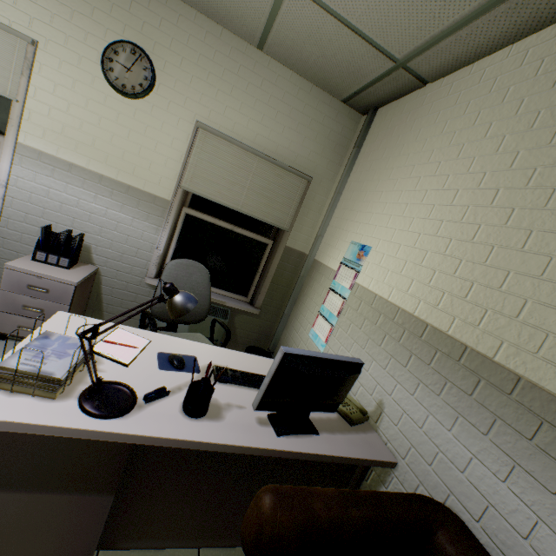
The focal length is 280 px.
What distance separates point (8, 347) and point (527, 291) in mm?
3590

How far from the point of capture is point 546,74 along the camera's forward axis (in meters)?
1.41

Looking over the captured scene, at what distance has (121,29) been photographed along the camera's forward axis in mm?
2445

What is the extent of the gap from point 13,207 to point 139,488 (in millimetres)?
2807

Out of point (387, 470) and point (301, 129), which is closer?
point (387, 470)

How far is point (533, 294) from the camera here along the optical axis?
46.3 inches

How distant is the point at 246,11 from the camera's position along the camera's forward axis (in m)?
2.28

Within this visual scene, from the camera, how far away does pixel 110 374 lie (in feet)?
4.20

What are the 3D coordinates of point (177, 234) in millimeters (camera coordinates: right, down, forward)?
(-1133, -486, 3139)

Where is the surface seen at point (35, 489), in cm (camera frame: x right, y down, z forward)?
(-93, 81, 106)

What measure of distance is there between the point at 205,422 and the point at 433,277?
1.46 meters

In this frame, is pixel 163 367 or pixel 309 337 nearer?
pixel 163 367

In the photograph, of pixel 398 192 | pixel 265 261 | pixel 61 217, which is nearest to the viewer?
pixel 398 192

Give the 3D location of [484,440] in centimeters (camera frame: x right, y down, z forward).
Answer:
(87, 69, 117)

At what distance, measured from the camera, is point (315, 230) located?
339cm

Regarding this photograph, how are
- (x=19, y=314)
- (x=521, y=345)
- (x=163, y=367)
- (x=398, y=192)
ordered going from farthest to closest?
(x=19, y=314), (x=398, y=192), (x=163, y=367), (x=521, y=345)

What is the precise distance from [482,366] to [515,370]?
0.13 meters

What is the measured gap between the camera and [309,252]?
3.23 metres

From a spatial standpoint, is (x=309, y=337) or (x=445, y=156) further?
(x=309, y=337)

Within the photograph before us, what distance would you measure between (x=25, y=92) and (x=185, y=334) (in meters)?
2.48

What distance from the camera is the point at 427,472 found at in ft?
4.41

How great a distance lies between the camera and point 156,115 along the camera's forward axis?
269 centimetres

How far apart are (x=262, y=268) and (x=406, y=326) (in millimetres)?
2080
